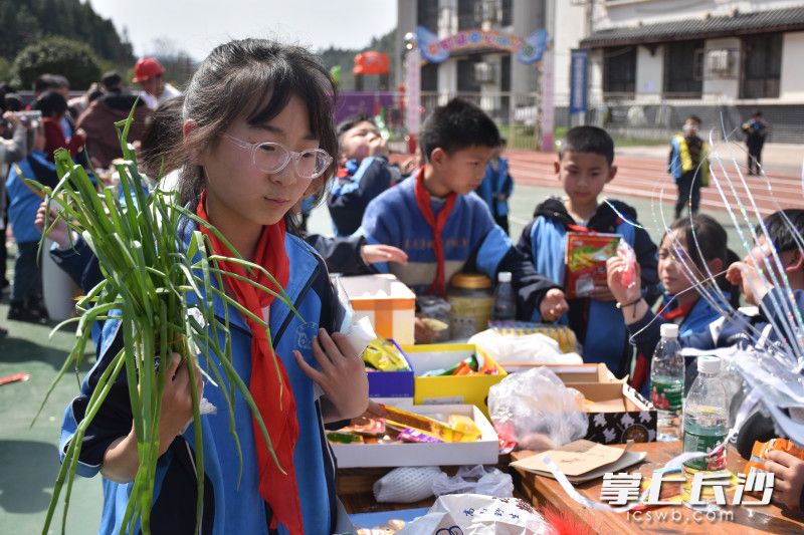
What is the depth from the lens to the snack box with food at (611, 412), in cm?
207.8
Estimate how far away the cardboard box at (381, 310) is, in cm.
251.4
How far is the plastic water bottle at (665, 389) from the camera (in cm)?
227.5
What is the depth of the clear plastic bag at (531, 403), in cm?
207.4
